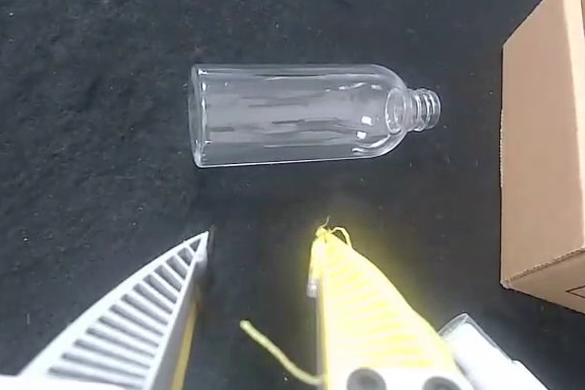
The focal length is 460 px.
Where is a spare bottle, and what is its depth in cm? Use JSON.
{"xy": [293, 115], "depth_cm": 19.5}
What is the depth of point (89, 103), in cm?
21.7
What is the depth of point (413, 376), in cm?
7.7
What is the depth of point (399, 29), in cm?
27.2
